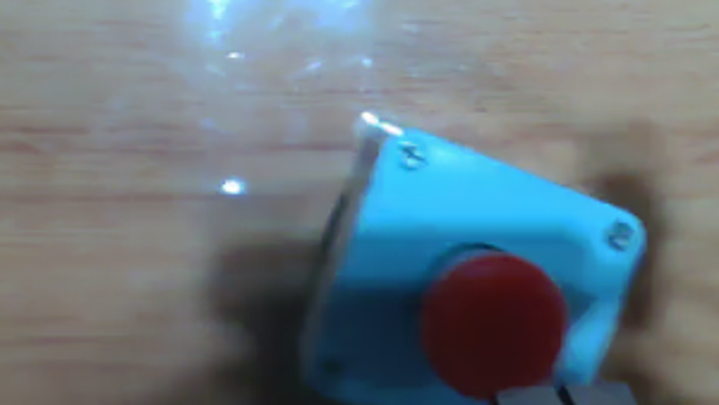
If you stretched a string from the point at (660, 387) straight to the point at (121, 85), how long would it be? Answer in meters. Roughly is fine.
approximately 0.18 meters

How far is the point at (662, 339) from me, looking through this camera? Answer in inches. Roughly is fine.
approximately 13 inches

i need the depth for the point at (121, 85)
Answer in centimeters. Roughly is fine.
approximately 31 centimeters

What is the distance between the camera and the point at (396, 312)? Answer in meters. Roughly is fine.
approximately 0.28 meters

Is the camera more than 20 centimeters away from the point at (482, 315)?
yes

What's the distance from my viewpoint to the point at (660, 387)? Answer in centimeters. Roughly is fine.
approximately 33 centimeters

